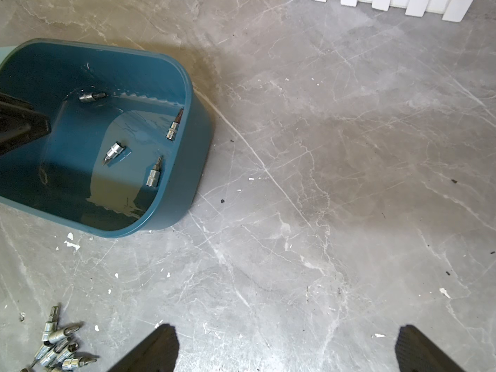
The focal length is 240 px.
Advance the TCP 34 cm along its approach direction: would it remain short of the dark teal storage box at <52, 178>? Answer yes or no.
No.
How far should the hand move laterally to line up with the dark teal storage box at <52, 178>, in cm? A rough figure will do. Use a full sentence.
In the left-right direction, the dark teal storage box at <52, 178> is displaced from the claw by 30 cm to the left.
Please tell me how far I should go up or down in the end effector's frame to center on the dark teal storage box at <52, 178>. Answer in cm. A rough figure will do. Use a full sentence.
The up/down offset of the dark teal storage box at <52, 178> from the tool axis, in the gripper's frame, is 2 cm down.
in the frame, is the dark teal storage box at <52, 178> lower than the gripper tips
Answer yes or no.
No.
